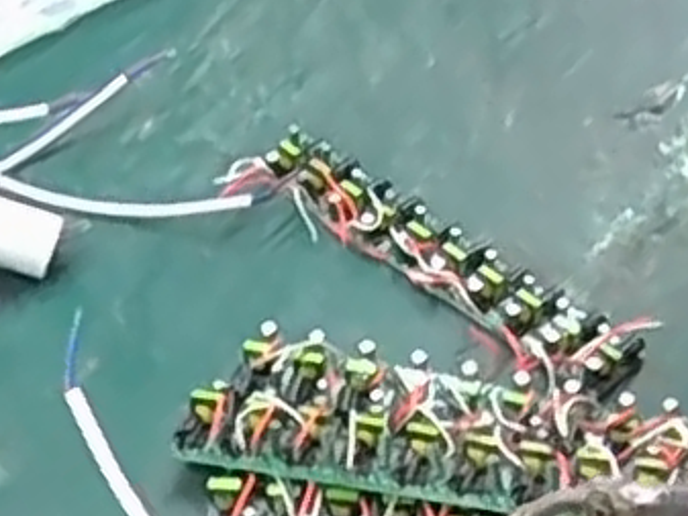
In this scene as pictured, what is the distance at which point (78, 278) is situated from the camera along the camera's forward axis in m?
0.531

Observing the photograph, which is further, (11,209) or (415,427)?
(11,209)

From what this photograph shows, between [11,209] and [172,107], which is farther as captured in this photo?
[172,107]

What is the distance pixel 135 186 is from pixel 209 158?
0.037 m

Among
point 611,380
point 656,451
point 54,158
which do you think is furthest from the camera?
point 54,158

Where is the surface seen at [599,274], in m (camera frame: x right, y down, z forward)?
(0.113, 0.007, 0.532)

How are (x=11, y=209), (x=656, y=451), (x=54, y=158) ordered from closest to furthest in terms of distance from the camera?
1. (x=656, y=451)
2. (x=11, y=209)
3. (x=54, y=158)

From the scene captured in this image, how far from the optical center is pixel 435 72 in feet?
2.080

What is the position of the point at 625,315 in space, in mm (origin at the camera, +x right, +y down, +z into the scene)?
(121, 25, 513)

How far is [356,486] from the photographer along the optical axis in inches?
16.94

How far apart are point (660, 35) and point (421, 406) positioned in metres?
0.323

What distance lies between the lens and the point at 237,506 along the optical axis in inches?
17.13

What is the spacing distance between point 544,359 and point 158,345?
0.156m

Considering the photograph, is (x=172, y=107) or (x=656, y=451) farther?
(x=172, y=107)

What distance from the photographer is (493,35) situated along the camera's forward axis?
2.200ft

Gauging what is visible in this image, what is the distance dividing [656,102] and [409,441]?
0.890 ft

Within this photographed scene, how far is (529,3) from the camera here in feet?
2.281

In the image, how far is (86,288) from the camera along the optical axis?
527 mm

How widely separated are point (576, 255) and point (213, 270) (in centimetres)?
16.1

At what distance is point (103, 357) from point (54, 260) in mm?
57

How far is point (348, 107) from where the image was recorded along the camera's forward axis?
0.617m

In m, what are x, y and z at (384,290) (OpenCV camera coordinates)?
(0.018, 0.014, 0.527)

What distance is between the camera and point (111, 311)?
0.516 metres
